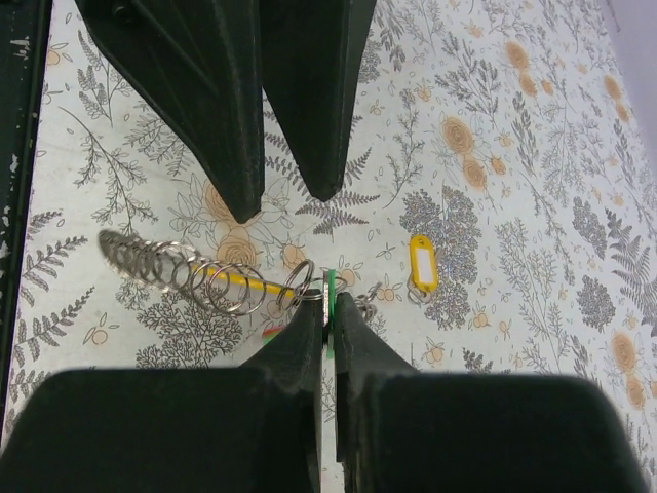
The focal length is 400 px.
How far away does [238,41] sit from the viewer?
0.324ft

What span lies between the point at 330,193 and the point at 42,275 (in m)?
0.172

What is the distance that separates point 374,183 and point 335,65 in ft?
0.680

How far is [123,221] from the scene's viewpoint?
0.237 meters

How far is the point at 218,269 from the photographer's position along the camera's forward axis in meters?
0.253

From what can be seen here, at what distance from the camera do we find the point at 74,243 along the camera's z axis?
0.729 ft

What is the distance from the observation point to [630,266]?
1.529 ft

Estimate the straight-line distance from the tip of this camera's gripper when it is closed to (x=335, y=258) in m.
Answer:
0.145

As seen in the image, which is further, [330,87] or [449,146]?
[449,146]

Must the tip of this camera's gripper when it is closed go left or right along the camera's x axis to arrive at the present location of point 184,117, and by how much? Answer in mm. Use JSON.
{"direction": "left", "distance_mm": 45}

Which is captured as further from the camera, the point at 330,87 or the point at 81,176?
the point at 81,176

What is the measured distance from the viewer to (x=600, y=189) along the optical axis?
0.480 metres

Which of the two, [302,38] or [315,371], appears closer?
[315,371]

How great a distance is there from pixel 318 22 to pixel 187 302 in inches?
6.92

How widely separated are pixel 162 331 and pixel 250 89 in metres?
0.172

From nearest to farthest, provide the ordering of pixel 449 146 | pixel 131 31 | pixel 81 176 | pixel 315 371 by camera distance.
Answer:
pixel 315 371 → pixel 131 31 → pixel 81 176 → pixel 449 146

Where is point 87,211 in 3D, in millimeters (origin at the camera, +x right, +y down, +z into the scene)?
(-141, -23, 230)

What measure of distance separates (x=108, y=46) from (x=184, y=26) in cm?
3.3

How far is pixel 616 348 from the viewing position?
41.3 centimetres

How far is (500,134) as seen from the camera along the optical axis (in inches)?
16.62

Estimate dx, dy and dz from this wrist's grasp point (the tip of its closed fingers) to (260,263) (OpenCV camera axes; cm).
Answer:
(-4.7, -1.0, 11.8)

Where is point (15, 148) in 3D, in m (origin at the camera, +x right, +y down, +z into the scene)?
(-0.176, -0.057, 0.222)

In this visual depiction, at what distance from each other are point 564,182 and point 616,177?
115mm

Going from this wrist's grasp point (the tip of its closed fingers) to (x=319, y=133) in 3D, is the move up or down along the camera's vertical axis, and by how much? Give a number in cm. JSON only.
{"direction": "up", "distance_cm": 5.8}

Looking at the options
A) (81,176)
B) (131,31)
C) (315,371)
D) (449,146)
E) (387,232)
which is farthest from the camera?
(449,146)

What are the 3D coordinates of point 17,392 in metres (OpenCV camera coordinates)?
(-0.154, 0.069, 0.195)

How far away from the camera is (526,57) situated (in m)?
0.487
